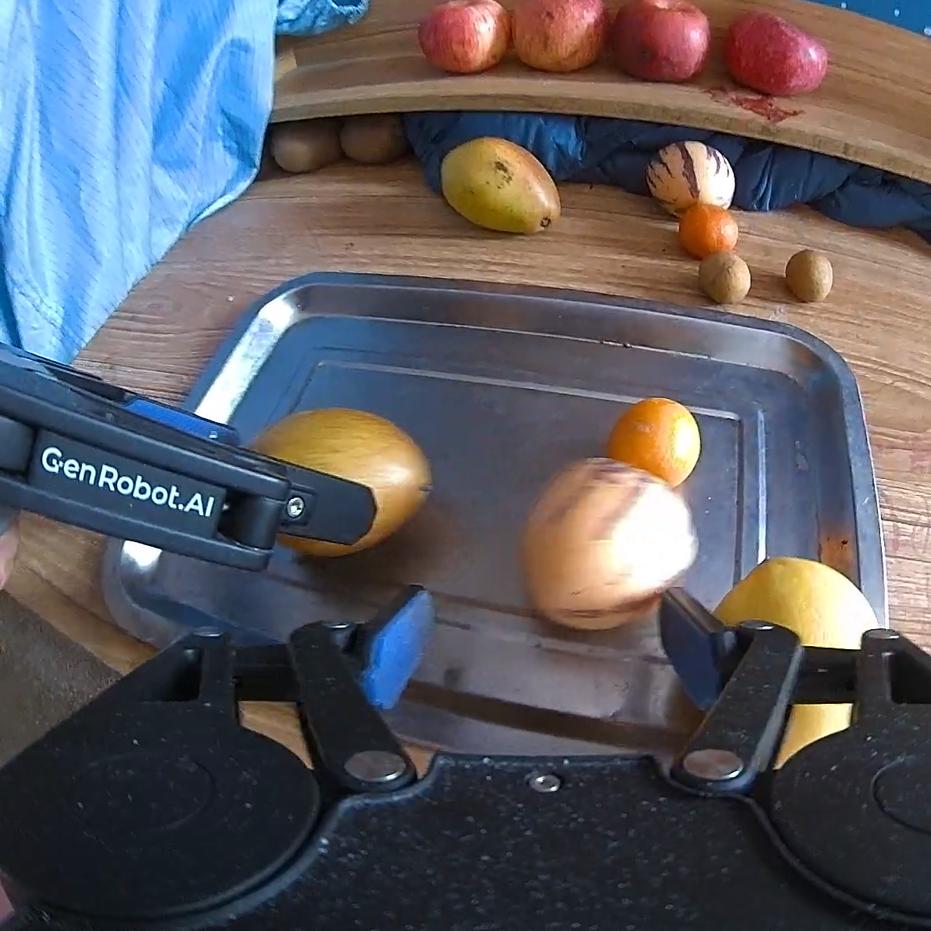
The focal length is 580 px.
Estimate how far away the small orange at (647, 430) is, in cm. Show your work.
Actual size ≈ 3.1 cm
Opposite edges: (619, 418), (699, 454)
Size in pixels = sqrt((699 - 619)^2 + (454 - 418)^2) = 88 px
Distance = focal length * actual size / size in pixels = 580 * 3.1 / 88 = 20.4 cm
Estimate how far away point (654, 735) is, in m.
0.16
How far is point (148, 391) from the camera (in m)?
0.26
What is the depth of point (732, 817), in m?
0.05
